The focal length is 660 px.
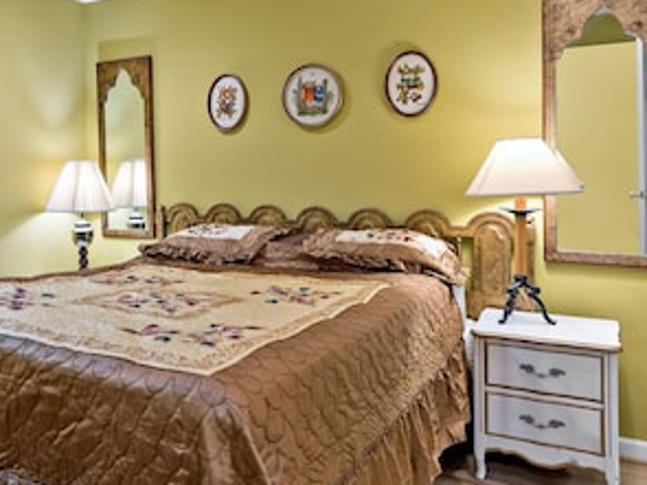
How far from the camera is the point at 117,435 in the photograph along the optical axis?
161 cm

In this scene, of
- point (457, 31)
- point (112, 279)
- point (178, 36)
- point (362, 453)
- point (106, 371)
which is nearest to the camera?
point (106, 371)

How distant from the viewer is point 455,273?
320cm

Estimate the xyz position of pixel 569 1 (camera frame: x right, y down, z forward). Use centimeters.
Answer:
(108, -111, 317)

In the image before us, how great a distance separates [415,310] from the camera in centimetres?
265

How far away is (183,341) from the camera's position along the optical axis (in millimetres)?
1867

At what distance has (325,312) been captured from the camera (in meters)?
2.32

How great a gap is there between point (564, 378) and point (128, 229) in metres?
2.68

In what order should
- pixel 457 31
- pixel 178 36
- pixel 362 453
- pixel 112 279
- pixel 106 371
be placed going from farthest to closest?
pixel 178 36, pixel 457 31, pixel 112 279, pixel 362 453, pixel 106 371

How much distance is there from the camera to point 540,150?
2.93 metres

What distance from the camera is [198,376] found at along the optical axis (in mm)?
1590

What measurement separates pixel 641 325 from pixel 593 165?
72 centimetres

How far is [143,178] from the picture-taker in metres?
4.18

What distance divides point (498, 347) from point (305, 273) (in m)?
0.85

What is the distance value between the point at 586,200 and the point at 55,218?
3.05 meters

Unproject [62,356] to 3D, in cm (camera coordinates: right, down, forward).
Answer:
(-71, 32, 174)

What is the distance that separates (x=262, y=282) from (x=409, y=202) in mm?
1018

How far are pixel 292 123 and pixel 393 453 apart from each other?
6.65ft

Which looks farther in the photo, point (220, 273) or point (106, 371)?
point (220, 273)

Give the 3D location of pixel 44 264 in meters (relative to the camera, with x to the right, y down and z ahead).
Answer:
(-1.81, 0.16, 4.06)

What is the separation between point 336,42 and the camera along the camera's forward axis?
3634 millimetres

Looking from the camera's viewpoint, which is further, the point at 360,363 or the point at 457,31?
the point at 457,31

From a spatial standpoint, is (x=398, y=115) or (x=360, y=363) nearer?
(x=360, y=363)
